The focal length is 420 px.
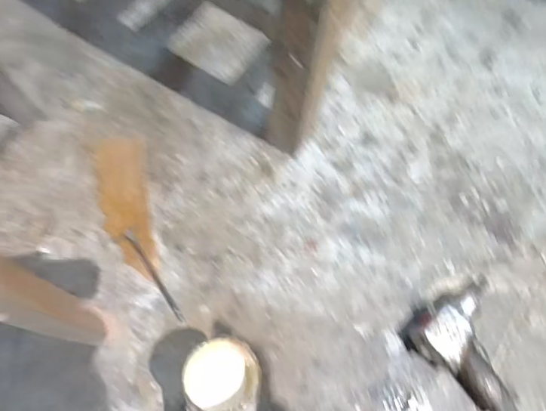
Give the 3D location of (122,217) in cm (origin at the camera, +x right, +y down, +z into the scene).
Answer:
(-23.8, 1.8, 67.1)

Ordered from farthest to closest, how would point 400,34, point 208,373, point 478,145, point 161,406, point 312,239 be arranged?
1. point 400,34
2. point 478,145
3. point 312,239
4. point 161,406
5. point 208,373

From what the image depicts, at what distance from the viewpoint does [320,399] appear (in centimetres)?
58.5

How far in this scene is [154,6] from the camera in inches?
33.43

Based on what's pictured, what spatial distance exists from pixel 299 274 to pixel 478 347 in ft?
0.90

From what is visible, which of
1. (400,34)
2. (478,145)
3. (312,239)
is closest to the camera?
(312,239)

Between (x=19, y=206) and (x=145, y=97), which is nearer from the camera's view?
(x=19, y=206)

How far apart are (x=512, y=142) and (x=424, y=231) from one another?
24.9 cm

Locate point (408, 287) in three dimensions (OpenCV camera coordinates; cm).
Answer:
(20.7, 12.5, 65.0)

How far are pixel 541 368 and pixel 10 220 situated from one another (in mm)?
824

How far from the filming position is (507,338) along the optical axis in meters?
0.63

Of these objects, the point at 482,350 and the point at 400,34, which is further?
the point at 400,34

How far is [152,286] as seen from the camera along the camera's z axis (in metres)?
0.63

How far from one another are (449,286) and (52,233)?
0.62 m

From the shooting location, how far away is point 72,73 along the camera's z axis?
2.571 feet

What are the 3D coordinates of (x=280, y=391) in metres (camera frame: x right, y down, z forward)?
(0.011, 0.255, 0.582)

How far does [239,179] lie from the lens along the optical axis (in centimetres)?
70.3

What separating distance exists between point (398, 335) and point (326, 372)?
0.392 feet

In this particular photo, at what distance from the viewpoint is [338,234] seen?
673 millimetres

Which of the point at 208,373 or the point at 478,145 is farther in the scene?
the point at 478,145

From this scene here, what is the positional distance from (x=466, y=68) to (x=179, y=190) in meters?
0.59

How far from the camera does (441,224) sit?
2.271 ft

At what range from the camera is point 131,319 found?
2.010ft
